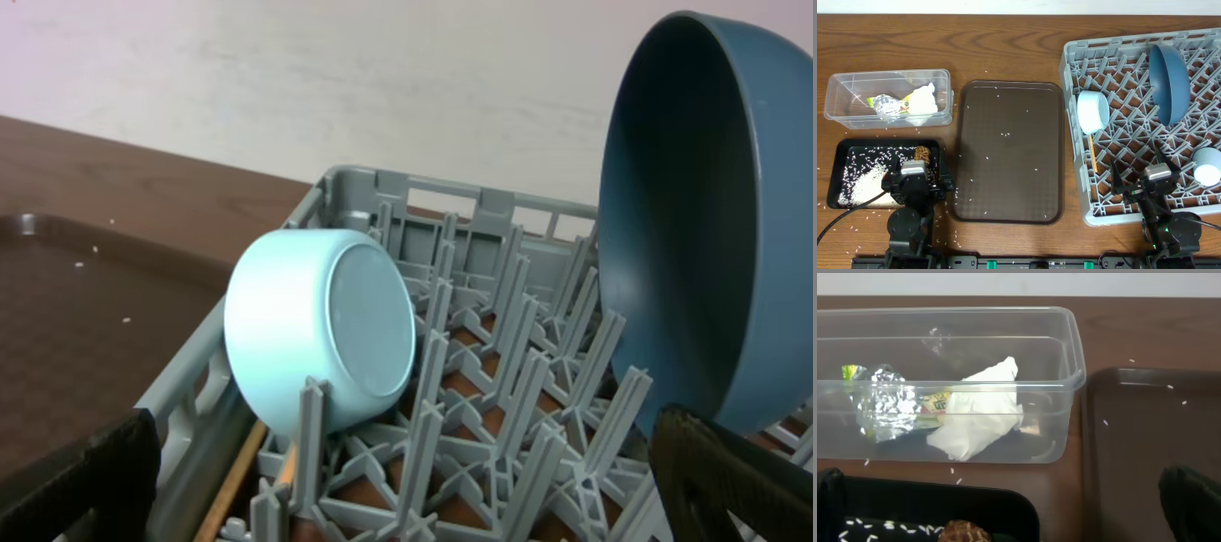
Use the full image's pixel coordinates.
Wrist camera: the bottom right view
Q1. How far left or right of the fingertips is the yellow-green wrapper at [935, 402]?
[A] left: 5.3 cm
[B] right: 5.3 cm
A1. [A] left: 5.3 cm

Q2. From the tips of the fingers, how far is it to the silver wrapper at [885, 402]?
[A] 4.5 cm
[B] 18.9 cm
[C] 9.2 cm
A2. [B] 18.9 cm

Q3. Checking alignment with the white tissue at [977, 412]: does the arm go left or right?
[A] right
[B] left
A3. [B] left

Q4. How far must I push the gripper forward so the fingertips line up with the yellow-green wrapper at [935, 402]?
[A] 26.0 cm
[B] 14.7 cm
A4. [B] 14.7 cm

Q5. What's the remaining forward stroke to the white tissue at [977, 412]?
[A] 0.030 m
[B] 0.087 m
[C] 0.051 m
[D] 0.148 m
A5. [D] 0.148 m

